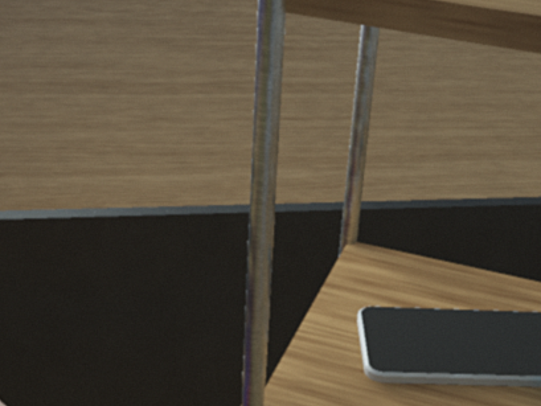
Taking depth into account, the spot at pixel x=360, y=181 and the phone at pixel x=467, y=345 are 15.8 centimeters apart.
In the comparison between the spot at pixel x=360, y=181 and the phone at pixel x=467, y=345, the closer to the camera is the phone at pixel x=467, y=345.
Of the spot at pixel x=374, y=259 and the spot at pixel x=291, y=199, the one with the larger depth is the spot at pixel x=291, y=199.
